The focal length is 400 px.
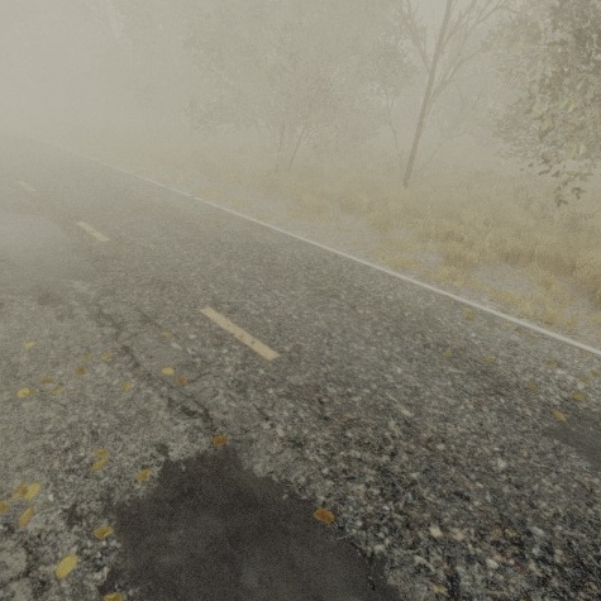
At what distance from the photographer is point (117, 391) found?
3997 millimetres

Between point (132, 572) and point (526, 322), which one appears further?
point (526, 322)

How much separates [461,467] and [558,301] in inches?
201

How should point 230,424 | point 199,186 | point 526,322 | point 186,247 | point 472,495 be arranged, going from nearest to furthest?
point 472,495 < point 230,424 < point 526,322 < point 186,247 < point 199,186

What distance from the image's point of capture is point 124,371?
4.28m

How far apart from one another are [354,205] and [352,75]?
342 inches

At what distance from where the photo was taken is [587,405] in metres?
4.59

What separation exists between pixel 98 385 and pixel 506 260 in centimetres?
826

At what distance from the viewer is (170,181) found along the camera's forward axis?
46.0ft

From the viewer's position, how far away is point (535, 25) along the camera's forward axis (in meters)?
9.64

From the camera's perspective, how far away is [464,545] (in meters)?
2.94

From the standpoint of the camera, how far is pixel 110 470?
3.18 m

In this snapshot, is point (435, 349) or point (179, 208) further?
point (179, 208)

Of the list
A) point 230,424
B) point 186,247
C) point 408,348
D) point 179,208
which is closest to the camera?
point 230,424

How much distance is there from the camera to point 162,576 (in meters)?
2.52

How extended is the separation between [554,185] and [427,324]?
453 inches

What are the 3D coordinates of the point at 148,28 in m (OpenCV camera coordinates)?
(-7.97, -14.08, 20.93)

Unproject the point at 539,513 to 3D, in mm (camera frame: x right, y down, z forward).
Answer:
(1822, 1647, 3263)

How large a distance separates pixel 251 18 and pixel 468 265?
14.2 m

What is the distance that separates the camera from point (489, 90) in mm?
22147

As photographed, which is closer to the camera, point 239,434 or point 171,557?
point 171,557
